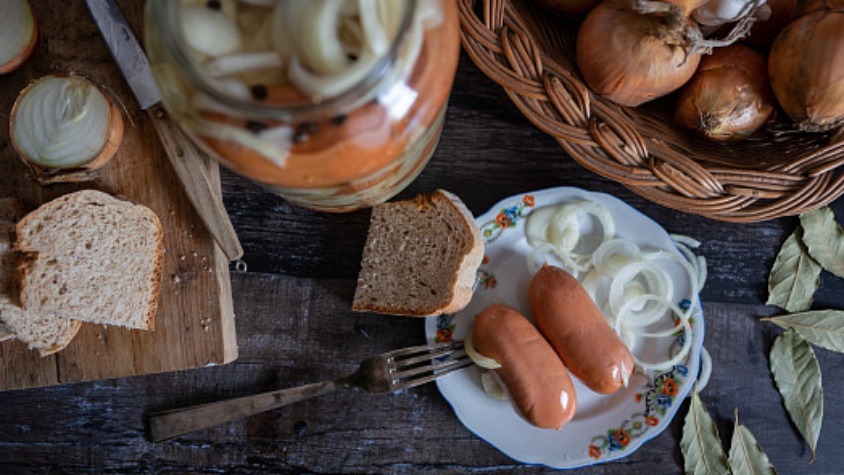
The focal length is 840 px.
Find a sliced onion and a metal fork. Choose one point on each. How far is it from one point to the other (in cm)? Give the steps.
Sliced onion: pixel (622, 274), depth ≈ 51.6 cm
Metal fork: pixel (364, 377), depth ≈ 50.9 cm
Offset in the image plane ≈ 17.0 cm
Depth offset = 51.6 − 50.9 = 0.7 cm
Distance = √(offset in the image plane² + depth offset²) = √(17.0² + 0.7²) = 17.0 cm
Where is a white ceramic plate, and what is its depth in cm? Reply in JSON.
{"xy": [593, 411], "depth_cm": 53.1}
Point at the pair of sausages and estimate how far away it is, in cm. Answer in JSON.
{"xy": [553, 348], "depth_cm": 50.7}
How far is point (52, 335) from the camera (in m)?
0.497
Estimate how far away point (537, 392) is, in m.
0.489
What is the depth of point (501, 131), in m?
0.533
